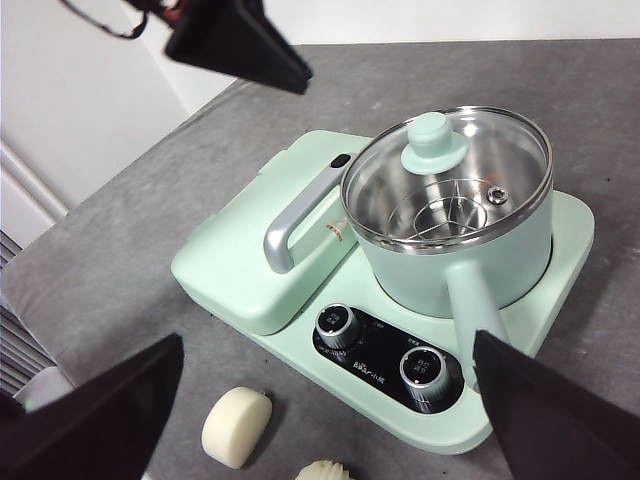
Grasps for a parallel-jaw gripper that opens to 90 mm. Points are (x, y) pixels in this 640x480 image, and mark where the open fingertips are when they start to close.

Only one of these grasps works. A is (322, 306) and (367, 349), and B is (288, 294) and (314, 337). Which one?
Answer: A

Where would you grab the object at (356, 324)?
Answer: [[308, 313], [370, 354]]

